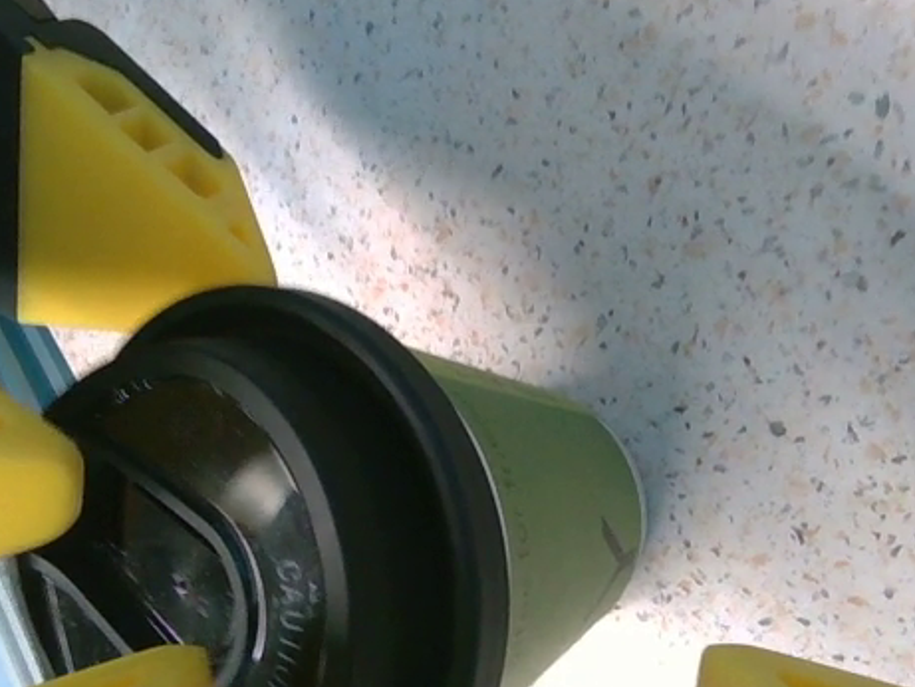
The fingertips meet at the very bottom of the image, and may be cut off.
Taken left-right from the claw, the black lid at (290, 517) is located 2.0 cm to the left.
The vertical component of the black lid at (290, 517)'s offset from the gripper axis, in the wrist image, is 1.6 cm up.
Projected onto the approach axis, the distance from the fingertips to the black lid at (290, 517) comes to 1.1 cm.
